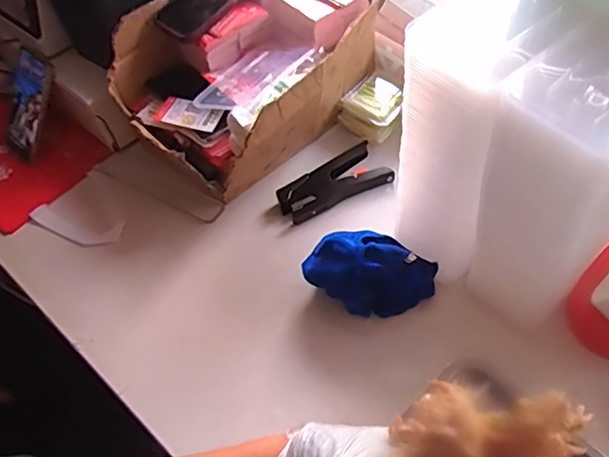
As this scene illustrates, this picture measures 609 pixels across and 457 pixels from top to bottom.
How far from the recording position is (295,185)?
812mm

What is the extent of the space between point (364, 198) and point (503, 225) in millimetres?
273

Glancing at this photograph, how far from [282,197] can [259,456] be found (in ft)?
1.608

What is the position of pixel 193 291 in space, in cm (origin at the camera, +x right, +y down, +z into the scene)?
(-15.2, 8.9, 77.5)

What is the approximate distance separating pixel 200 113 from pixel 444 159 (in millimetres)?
379

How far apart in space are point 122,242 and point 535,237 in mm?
574

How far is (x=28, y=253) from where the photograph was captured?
83.0 cm

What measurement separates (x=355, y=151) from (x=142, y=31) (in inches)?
13.52

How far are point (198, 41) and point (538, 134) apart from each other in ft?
1.680

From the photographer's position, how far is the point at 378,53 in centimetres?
88.0

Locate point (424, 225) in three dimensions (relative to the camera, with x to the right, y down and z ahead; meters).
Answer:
(0.152, -0.003, 0.677)

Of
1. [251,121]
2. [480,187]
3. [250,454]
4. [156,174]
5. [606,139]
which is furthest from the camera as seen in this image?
[156,174]

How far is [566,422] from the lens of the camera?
259mm

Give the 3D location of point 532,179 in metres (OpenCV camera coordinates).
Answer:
(0.218, -0.047, 0.501)

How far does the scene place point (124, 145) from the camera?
92.5 centimetres

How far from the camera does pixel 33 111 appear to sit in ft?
2.930

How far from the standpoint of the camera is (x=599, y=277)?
616 millimetres

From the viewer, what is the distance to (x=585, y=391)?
24.41 inches

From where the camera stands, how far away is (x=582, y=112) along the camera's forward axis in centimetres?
42.9

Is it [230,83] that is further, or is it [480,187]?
[230,83]

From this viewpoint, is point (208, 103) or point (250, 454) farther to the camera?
point (208, 103)

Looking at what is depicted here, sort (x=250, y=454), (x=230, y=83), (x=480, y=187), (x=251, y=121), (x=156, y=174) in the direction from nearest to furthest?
(x=250, y=454) < (x=480, y=187) < (x=251, y=121) < (x=230, y=83) < (x=156, y=174)

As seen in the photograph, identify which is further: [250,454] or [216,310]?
[216,310]
